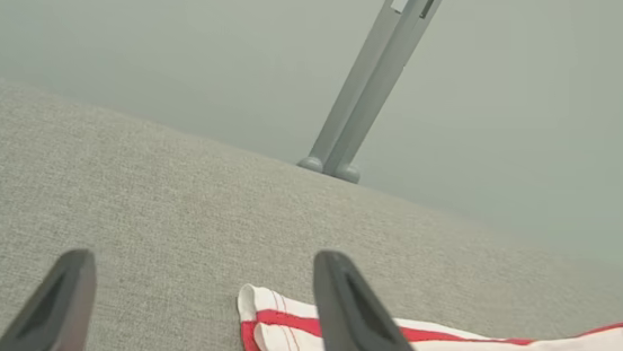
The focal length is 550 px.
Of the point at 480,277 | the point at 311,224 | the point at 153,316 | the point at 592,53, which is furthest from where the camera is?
the point at 592,53

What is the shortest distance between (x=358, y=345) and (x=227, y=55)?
664mm

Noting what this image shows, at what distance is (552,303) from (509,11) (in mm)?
466

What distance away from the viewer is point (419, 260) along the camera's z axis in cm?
39.4

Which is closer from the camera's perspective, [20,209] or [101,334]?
[101,334]

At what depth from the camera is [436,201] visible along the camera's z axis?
0.901m

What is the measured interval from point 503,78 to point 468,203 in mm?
197

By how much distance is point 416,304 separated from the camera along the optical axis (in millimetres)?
340

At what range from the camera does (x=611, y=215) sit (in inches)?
38.89

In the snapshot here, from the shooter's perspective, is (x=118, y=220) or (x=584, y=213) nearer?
(x=118, y=220)

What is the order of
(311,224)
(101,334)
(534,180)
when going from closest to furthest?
(101,334) → (311,224) → (534,180)

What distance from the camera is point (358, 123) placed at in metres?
0.808

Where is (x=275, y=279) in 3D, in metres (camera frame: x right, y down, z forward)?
(-0.019, 0.056, 0.298)

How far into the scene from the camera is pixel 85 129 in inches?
14.21

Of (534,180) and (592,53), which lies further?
(534,180)

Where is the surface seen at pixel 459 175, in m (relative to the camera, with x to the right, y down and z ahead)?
(0.213, 0.003, 0.889)

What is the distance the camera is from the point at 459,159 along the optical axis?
2.869ft

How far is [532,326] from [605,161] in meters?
0.635

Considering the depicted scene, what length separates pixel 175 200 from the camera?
32.3cm

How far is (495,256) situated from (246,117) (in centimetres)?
40.6

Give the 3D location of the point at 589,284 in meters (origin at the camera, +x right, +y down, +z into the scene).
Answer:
(0.223, 0.091, 0.495)

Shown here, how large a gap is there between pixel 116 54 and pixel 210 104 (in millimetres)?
138

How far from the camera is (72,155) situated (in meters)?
0.320
